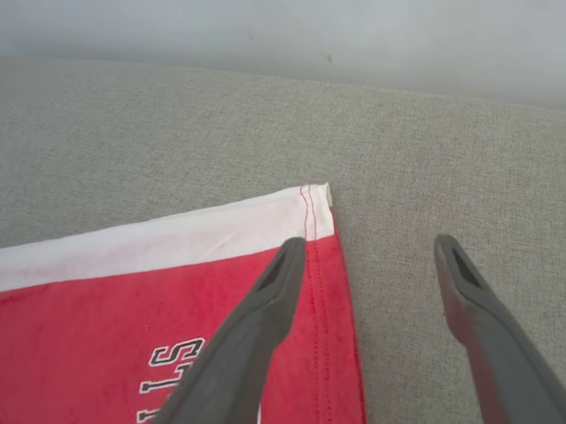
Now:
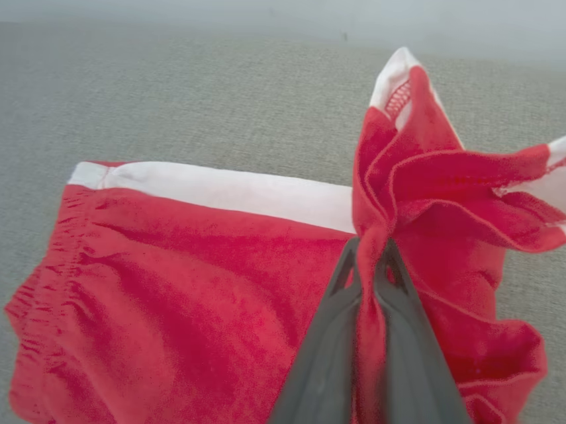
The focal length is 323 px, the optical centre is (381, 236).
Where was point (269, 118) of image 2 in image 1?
[223, 184]
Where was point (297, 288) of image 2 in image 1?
hidden
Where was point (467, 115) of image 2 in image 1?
[443, 181]
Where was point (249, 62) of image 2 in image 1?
[208, 112]
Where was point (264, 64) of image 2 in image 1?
[223, 115]
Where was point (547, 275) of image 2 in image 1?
hidden
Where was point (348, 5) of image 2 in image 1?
[327, 29]
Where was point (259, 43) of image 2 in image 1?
[220, 89]
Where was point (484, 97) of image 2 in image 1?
[464, 156]
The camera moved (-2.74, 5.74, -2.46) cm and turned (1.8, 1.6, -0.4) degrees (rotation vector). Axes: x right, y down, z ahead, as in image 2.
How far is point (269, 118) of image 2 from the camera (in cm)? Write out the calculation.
In image 1: (223, 184)
Lens distortion: small
With the camera's turn undone = (223, 184) rotated by (-1.8, -1.6, 0.4) degrees = (213, 193)
Shift in y = 193 − 118 = 75 px
Pixels from centre = 193 − 236 = -43 px
Depth = (focal length × move down − pixels from centre × move ahead) / shift = (323 × 5.74 − (-43) × (-2.46)) / 75 = (1854.02 − 105.78) / 75 = 1748.24 / 75 = 23.3 cm
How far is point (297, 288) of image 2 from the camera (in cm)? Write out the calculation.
In image 1: hidden, so can't triangulate
Depth ≈ 15.3 cm
